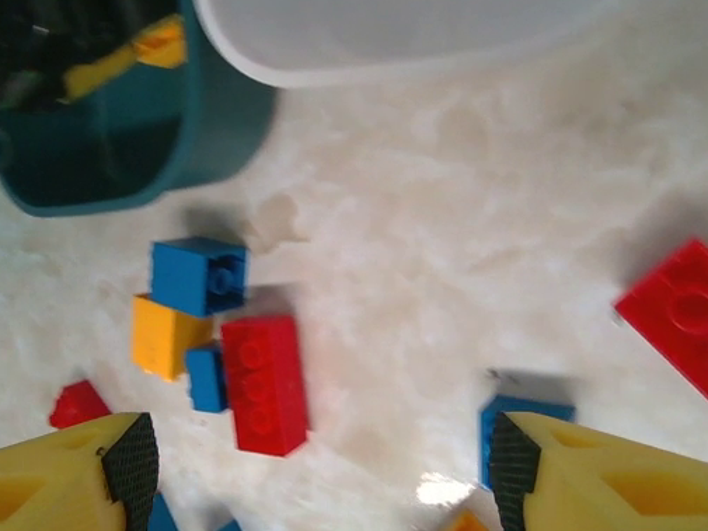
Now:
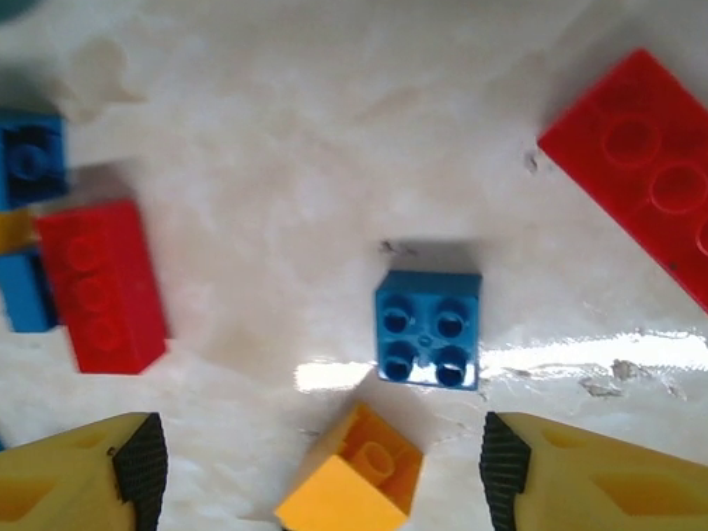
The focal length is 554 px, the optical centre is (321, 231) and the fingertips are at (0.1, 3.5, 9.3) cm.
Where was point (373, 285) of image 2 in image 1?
[481, 405]
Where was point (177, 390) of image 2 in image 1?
[310, 475]
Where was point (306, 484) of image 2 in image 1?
out of view
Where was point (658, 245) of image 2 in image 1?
out of view
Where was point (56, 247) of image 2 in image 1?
[234, 347]
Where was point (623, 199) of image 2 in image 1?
[689, 358]
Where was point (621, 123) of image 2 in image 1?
[685, 295]
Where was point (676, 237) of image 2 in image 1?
out of view
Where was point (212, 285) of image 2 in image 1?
[348, 389]
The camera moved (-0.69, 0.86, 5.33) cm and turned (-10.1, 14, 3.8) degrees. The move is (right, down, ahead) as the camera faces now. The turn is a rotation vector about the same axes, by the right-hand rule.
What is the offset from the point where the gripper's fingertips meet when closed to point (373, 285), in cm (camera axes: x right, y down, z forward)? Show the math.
In image 1: (481, 405)
Lens distortion: small
Without the rotation = (481, 405) rotated by (10.1, -14, -3.8) degrees = (345, 292)
Parallax in x = 345 − 373 = -28 px
Pixels from centre = 345 − 321 = 24 px
Depth = (focal length × move right − pixels from centre × move ahead) ÷ parallax = (554 × (-0.69) − 24 × 5.33) ÷ (-28) = (-382.26 − 127.92) ÷ (-28) = -510.18 ÷ (-28) = 18.2 cm
Right of the camera = (x − centre x) × depth ÷ focal length = (373 − 321) × 18.2 ÷ 554 = 1.7 cm
Down from the camera = (y − centre y) × depth ÷ focal length = (285 − 231) × 18.2 ÷ 554 = 1.8 cm
Offset = (right, down, depth) − fingertips = (1.7, 1.8, 18.2) − (0.1, 3.5, 9.3) = (1.6, -1.7, 8.9) cm
Between the fingers? no
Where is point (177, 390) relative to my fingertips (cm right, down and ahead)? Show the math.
In image 1: (310, 475)
Lens distortion: small, but the parallax is too slight for a reliable depth
Depth ≈ 23.4 cm
Right of the camera = (x − centre x) × depth ÷ focal length = (177 − 321) × 23.4 ÷ 554 = -6.1 cm
Down from the camera = (y − centre y) × depth ÷ focal length = (390 − 231) × 23.4 ÷ 554 = 6.7 cm
Offset = (right, down, depth) − fingertips = (-6.1, 6.7, 23.4) − (0.1, 3.5, 9.3) = (-6.2, 3.2, 14.1) cm
Between the fingers? no
